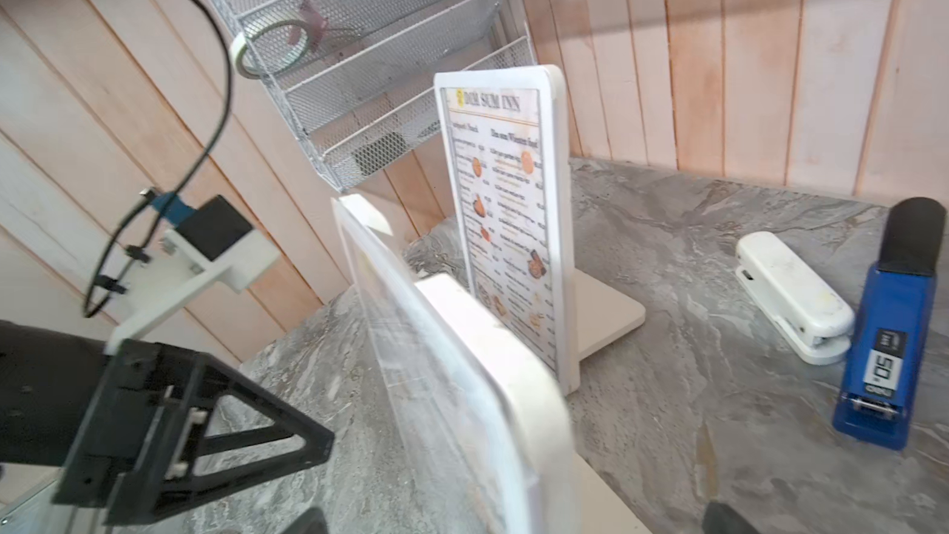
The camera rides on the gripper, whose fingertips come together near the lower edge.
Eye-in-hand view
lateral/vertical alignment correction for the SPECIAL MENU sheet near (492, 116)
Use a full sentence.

Aiming the tool tip at the SPECIAL MENU sheet without moving forward requires 2.1cm to the left and 6.7cm up.

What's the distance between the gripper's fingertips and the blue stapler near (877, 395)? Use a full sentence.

The separation between the fingertips and the blue stapler measures 22.6cm.

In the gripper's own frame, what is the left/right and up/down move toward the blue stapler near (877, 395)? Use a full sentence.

It's 19.0cm to the right and 5.3cm down in the gripper's frame.

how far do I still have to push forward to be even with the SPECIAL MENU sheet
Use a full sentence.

Ignoring sideways offset, the SPECIAL MENU sheet is ahead of the fingertips along the tool axis by 23.6cm.

